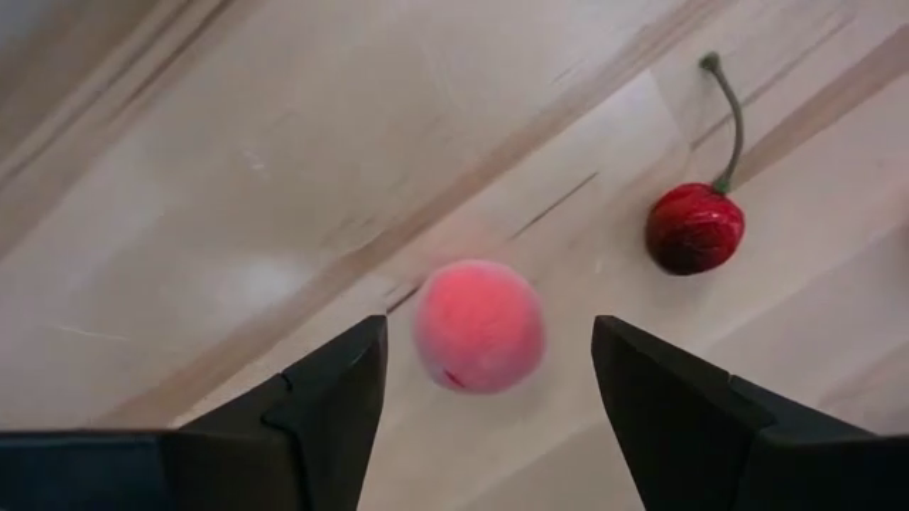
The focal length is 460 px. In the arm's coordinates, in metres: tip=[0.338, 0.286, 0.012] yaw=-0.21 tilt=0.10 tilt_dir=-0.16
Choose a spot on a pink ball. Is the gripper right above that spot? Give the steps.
Pink ball: at (479, 325)
Spot straight below the gripper: (500, 340)
Gap right in the picture ≈ -0.005 m
Gap up in the picture ≈ 0.006 m
Picture right, in the arm's axes = (cos(yaw), sin(yaw)) = (cos(-0.21), sin(-0.21)) = (0.978, -0.208)
Picture up, in the arm's axes = (-sin(yaw), cos(yaw)) = (0.208, 0.978)
Move = gap right × picture right + gap up × picture up = -0.005 × (0.978, -0.208) + 0.006 × (0.208, 0.978) = (-0.004, 0.007) m
Target = tip + move = (0.338, 0.286) + (-0.004, 0.007) = (0.334, 0.293) m
Length of the move = √((-0.004)² + 0.007²) = 0.008 m
Lined up (within 0.02 m)? 0.008 < 0.02, so yes
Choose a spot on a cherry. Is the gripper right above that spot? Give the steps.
Cherry: at (695, 229)
Spot straight below the gripper: (500, 340)
Gap right in the picture ≈ 0.049 m
Gap up in the picture ≈ 0.024 m
Picture right, in the arm's axes = (cos(yaw), sin(yaw)) = (cos(-0.21), sin(-0.21)) = (0.978, -0.208)
Picture up, in the arm's axes = (-sin(yaw), cos(yaw)) = (0.208, 0.978)
Move = gap right × picture right + gap up × picture up = 0.049 × (0.978, -0.208) + 0.024 × (0.208, 0.978) = (0.053, 0.013) m
Target = tip + move = (0.338, 0.286) + (0.053, 0.013) = (0.391, 0.299) m
Length of the move = √(0.053² + 0.013²) = 0.055 m
Lined up (within 0.02 m)? 0.055 ≥ 0.02, so no
